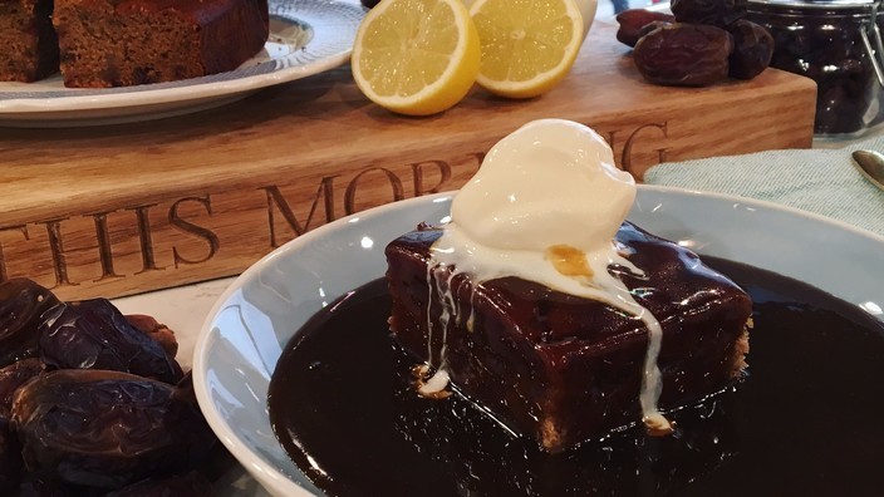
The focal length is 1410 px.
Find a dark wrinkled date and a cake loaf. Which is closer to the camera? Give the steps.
Dark wrinkled date: pixel (684, 55), depth: about 57.6 cm
Cake loaf: pixel (569, 338), depth: about 34.3 cm
Depths: 34.3 < 57.6
Answer: cake loaf
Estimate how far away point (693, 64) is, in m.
0.575
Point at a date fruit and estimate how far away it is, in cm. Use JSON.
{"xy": [102, 342], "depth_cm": 36.8}
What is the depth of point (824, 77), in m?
0.612
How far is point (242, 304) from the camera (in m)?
0.392
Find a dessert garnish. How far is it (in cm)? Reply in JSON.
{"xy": [551, 225], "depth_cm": 36.7}
